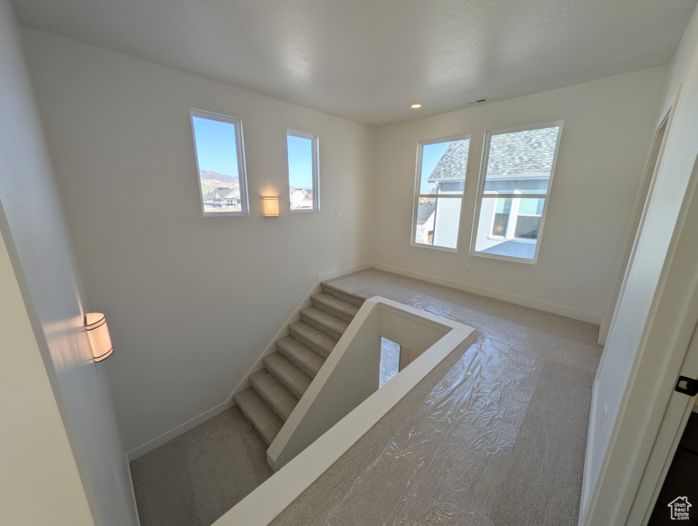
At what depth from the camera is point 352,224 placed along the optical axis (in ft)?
14.5

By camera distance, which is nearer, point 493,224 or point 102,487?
point 102,487

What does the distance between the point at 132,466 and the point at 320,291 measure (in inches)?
111

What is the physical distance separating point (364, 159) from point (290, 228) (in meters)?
1.92

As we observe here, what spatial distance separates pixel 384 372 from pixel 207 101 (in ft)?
18.3

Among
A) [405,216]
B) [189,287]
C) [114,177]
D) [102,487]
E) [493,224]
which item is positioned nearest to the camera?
[102,487]

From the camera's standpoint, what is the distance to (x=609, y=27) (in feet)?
5.63

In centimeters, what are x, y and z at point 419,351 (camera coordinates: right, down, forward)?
(82, 101, 287)

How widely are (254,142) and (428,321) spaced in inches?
115

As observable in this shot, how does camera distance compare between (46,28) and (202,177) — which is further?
(202,177)

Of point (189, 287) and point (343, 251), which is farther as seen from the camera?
point (343, 251)

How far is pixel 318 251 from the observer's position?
398 centimetres

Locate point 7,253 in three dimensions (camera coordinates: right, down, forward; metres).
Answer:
(-0.68, -0.02, 0.50)

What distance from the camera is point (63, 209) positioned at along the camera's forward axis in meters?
1.94

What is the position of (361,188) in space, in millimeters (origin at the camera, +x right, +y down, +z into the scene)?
(226, -1338, 4453)

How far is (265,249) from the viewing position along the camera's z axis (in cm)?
330

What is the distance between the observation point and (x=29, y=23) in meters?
1.68

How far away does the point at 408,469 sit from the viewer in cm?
131

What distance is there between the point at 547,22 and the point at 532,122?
147cm

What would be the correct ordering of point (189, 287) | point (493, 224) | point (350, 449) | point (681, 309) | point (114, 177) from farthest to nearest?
point (493, 224)
point (189, 287)
point (114, 177)
point (350, 449)
point (681, 309)

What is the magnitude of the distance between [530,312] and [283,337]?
3.31m

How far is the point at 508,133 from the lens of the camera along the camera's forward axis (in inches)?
124

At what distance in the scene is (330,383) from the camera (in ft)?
9.09
